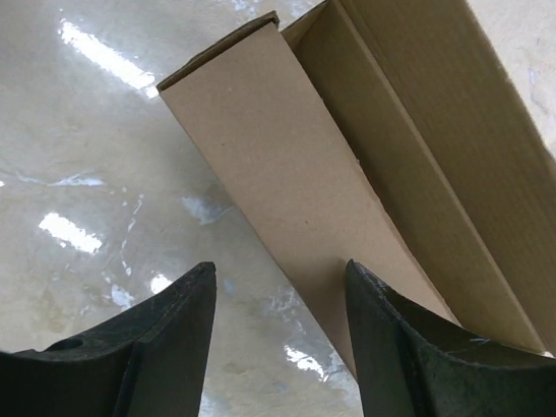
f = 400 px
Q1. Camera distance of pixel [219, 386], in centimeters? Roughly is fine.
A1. about 23 centimeters

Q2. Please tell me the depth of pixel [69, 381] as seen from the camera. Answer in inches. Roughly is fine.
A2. about 2 inches

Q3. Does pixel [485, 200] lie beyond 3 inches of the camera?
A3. yes

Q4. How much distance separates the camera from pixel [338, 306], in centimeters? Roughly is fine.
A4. about 15 centimeters

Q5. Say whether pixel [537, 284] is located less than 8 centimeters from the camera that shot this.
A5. no

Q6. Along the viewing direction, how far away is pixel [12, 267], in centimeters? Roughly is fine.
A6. about 22 centimeters

